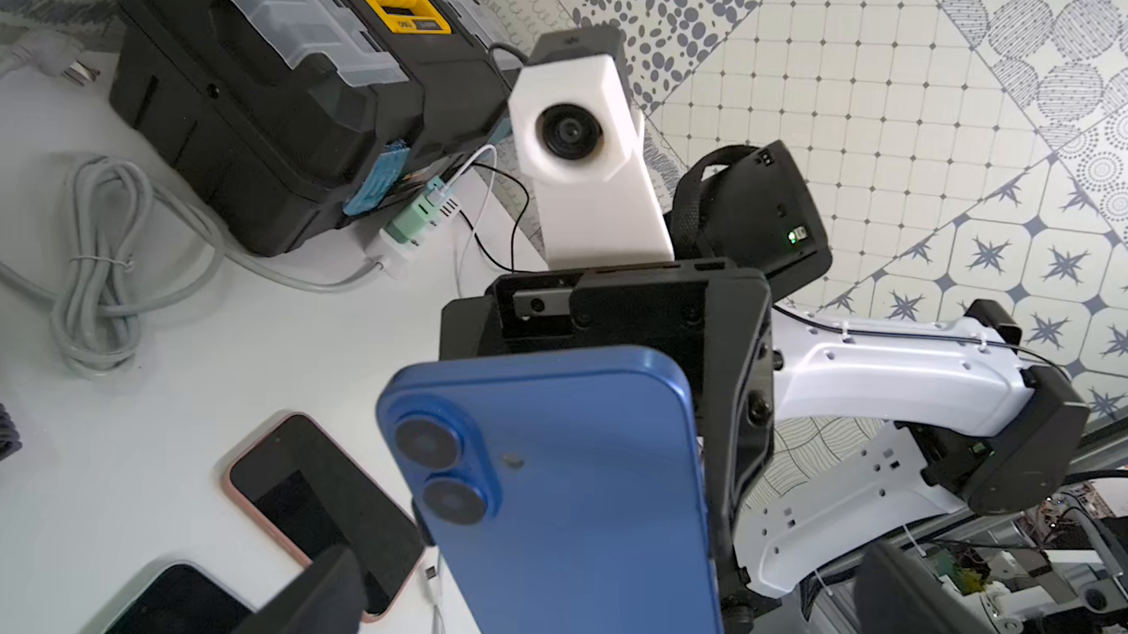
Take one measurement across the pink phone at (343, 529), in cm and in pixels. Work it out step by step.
Actual span ≈ 14.8 cm
Edge pixels: (256, 443), (402, 588)
Span in pixels = √((402 − 256)² + (588 − 443)²) = 206 px
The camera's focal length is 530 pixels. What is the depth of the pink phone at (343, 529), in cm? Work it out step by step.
Depth = focal length × actual span / span in pixels = 530 × 14.8 / 206 = 38.1 cm
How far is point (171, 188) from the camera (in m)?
0.460
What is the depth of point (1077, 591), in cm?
79.0
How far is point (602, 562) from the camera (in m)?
0.133
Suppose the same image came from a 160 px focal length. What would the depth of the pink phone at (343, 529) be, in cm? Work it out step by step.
Depth = focal length × actual span / span in pixels = 160 × 14.8 / 206 = 11.5 cm
